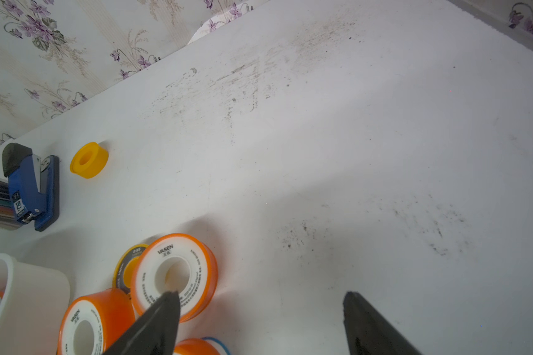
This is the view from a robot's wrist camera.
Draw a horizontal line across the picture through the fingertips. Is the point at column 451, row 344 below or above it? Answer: Below
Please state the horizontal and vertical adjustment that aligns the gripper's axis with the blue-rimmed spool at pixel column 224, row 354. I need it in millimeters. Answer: 26 millimeters to the left; 101 millimeters down
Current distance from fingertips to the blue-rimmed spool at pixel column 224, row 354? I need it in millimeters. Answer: About 109 millimeters
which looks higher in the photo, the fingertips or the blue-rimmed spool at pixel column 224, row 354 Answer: The fingertips
